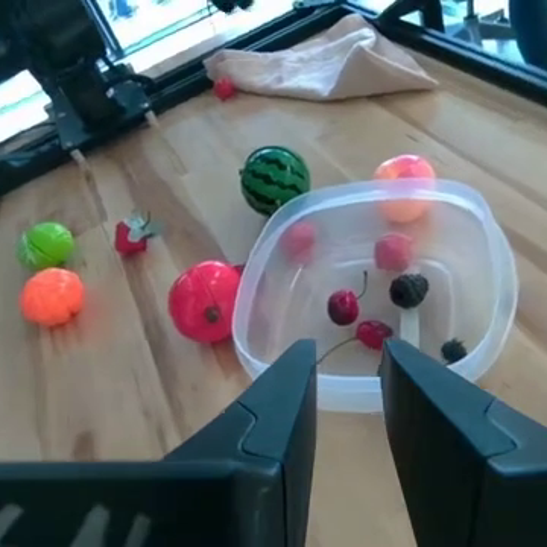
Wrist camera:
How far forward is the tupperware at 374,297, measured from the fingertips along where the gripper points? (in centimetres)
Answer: 24.1 cm.
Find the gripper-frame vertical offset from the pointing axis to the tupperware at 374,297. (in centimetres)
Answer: 8.7 cm down.
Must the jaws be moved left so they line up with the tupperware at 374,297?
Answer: Nope.
